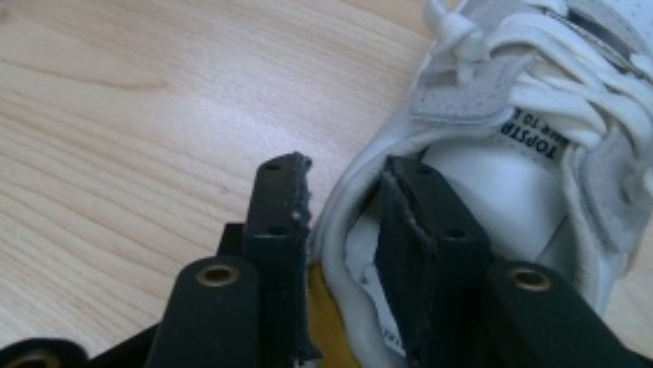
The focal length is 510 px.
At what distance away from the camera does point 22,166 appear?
15.7 cm

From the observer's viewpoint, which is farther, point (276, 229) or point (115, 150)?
point (115, 150)

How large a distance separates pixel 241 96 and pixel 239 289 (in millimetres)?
110

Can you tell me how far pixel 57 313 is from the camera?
5.71 inches

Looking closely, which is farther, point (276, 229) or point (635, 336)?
point (635, 336)

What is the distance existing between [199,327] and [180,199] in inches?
3.98

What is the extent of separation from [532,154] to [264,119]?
0.288ft

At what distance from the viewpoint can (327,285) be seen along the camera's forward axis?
0.327ft

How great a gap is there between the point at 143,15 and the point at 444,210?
0.457 ft

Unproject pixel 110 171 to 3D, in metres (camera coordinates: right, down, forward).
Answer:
(-0.069, -0.004, 0.158)

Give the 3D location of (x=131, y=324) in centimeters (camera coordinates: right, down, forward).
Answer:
(-5.7, 4.1, 14.5)

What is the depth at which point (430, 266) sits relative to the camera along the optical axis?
0.076 m

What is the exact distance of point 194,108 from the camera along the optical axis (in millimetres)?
166

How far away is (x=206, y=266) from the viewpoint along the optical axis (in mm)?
73

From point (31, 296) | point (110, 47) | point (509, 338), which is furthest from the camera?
point (110, 47)

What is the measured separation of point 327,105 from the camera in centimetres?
16.9

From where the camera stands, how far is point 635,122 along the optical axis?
0.100 m
